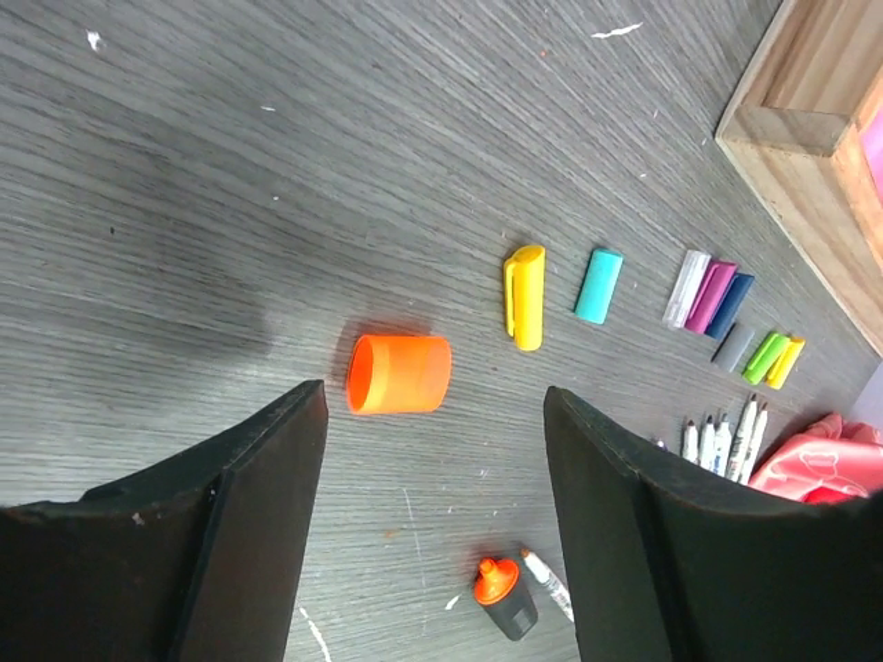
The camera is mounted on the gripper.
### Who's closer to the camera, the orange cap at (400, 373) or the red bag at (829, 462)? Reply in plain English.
It's the orange cap.

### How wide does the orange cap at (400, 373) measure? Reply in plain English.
Around 3.4cm, I'd say.

